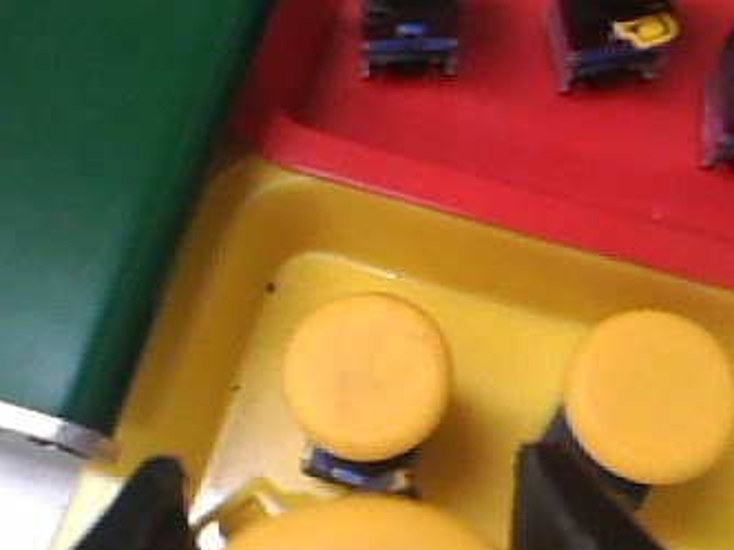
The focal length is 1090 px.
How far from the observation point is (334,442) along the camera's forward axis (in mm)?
237

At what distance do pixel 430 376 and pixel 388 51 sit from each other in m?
0.13

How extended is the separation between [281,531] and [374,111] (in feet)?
0.85

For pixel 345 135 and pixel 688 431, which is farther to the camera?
pixel 345 135

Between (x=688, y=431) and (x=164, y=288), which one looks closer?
(x=688, y=431)

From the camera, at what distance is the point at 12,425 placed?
245 mm

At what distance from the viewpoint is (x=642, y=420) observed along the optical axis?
9.33 inches

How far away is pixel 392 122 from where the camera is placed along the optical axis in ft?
1.12

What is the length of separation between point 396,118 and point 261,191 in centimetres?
5.9

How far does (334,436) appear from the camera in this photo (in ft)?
0.78

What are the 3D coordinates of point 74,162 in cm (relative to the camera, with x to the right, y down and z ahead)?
(-7.2, -2.8, 26.7)

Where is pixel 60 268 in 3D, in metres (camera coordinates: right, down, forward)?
(-0.073, -0.002, 0.258)

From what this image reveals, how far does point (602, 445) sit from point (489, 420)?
79 millimetres

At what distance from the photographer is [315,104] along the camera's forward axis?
342 millimetres

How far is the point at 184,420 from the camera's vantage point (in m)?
0.30

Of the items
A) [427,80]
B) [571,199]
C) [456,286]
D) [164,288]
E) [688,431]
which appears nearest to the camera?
[688,431]

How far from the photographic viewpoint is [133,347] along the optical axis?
25.9cm

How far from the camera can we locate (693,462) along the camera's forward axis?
0.768 ft

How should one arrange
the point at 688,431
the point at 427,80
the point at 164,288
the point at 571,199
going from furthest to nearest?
the point at 427,80 > the point at 571,199 > the point at 164,288 > the point at 688,431

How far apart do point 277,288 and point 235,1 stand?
0.09 metres

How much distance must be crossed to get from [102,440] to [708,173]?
19.8cm

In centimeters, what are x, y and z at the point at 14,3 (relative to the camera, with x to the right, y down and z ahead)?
(-9.2, -7.1, 28.1)

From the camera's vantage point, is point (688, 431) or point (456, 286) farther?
point (456, 286)
